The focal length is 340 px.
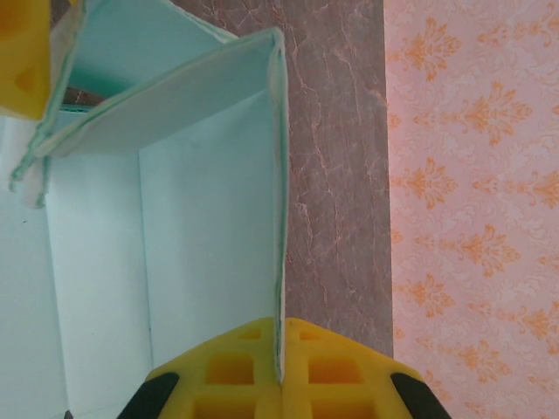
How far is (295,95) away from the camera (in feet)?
0.860

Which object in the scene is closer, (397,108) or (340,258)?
(340,258)

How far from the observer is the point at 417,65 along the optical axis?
35.9 cm

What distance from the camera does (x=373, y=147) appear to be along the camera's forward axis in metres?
0.356

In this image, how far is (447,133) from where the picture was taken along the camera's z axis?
358 mm

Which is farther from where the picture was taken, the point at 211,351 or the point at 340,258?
the point at 340,258

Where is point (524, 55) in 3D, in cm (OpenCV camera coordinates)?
(21.3, -13.4, 29.9)

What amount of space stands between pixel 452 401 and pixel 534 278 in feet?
0.685

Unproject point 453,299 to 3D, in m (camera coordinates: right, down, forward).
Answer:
(0.203, 0.111, 0.403)

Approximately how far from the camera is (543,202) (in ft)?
1.043

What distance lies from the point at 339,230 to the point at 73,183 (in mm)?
232

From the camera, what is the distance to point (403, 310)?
0.452 meters

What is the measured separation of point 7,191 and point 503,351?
464 mm

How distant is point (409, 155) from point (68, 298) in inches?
13.95

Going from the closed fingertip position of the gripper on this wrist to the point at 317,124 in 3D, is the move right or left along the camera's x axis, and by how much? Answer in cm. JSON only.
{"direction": "right", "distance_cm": 2.8}

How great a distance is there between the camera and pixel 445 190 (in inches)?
14.77

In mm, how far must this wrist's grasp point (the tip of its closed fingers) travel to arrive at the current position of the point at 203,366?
31

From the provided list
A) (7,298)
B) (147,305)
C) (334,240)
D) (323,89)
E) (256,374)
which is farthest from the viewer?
(334,240)

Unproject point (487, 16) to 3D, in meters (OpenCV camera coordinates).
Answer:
(0.187, -0.174, 0.309)

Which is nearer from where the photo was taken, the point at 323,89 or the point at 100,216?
the point at 100,216

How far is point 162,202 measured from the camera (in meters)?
0.159

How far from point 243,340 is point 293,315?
21.9cm

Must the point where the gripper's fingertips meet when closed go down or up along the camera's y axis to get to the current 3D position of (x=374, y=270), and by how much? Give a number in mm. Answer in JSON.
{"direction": "down", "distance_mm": 37}

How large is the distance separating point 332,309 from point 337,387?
0.282 metres

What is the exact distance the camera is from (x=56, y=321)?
5.86 inches

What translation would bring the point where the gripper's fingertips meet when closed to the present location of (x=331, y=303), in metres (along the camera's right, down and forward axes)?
(0.046, 0.058, 0.235)

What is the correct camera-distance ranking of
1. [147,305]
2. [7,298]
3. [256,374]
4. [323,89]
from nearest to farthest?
[256,374]
[7,298]
[147,305]
[323,89]
